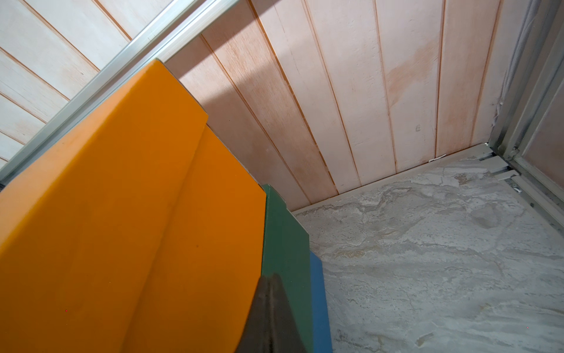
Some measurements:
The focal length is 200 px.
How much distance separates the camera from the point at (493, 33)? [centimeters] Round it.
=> 24
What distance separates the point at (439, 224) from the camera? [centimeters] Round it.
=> 31
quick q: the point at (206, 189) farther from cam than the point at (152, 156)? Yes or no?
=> yes
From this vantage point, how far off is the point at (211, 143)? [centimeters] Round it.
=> 15
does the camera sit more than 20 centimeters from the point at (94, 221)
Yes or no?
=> no
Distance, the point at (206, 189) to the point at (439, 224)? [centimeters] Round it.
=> 35
